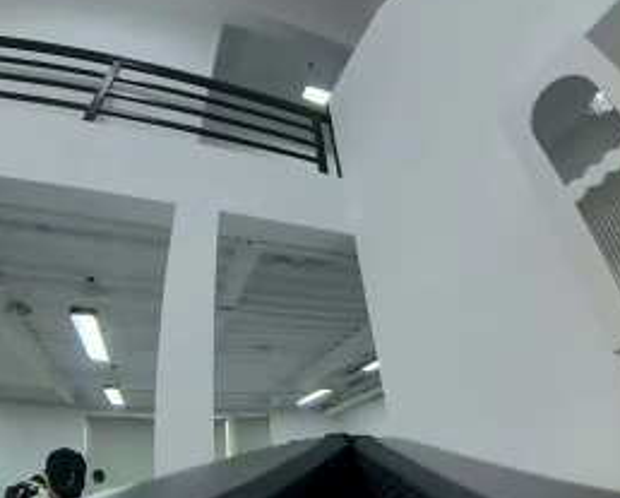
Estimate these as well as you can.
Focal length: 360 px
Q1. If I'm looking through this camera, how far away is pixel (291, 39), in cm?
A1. 343.1 cm

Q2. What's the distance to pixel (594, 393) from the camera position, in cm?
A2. 68.7 cm

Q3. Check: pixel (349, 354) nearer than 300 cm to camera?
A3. nope

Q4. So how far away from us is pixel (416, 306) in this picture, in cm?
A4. 142.4 cm

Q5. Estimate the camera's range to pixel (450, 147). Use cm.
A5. 137.9 cm

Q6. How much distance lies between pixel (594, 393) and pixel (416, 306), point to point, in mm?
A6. 788 mm

